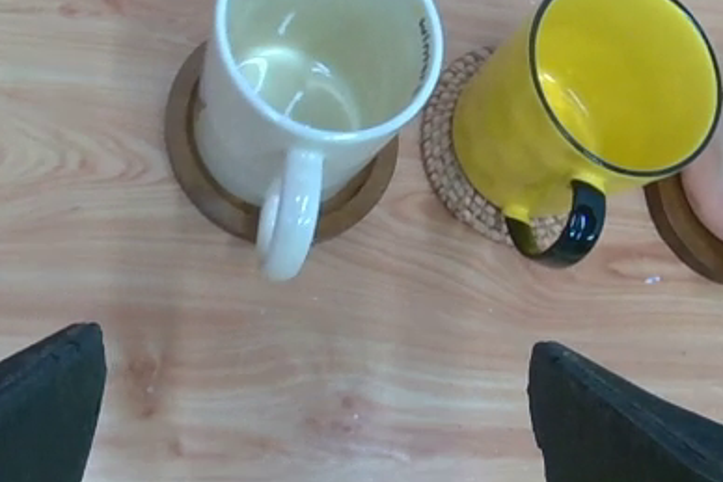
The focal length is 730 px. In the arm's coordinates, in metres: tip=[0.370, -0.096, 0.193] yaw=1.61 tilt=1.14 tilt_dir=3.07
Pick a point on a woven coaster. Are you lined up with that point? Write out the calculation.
Woven coaster: at (457, 194)
Going straight down, the gripper lands at: (219, 401)
Gap right in the image ≈ 0.109 m
Gap up in the image ≈ 0.104 m
Image right, in the arm's axes = (cos(yaw), sin(yaw)) = (cos(1.61), sin(1.61)) = (-0.039, 0.999)
Image up, in the arm's axes = (-sin(yaw), cos(yaw)) = (-0.999, -0.039)
Move = gap right × image right + gap up × image up = 0.109 × (-0.039, 0.999) + 0.104 × (-0.999, -0.039) = (-0.108, 0.105) m
Goal = tip + move = (0.370, -0.096) + (-0.108, 0.105) = (0.262, 0.009) m
Length of the move = √((-0.108)² + 0.105²) = 0.151 m
Lined up (within 0.02 m)? 0.151 ≥ 0.02, so no
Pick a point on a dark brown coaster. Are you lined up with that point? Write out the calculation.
Dark brown coaster: at (224, 209)
Going straight down, the gripper lands at: (219, 401)
Gap right in the image ≈ -0.005 m
Gap up in the image ≈ 0.083 m
Image right, in the arm's axes = (cos(yaw), sin(yaw)) = (cos(1.61), sin(1.61)) = (-0.039, 0.999)
Image up, in the arm's axes = (-sin(yaw), cos(yaw)) = (-0.999, -0.039)
Move = gap right × image right + gap up × image up = -0.005 × (-0.039, 0.999) + 0.083 × (-0.999, -0.039) = (-0.083, -0.008) m
Goal = tip + move = (0.370, -0.096) + (-0.083, -0.008) = (0.287, -0.104) m
Length of the move = √((-0.083)² + (-0.008)²) = 0.083 m
Lined up (within 0.02 m)? 0.083 ≥ 0.02, so no
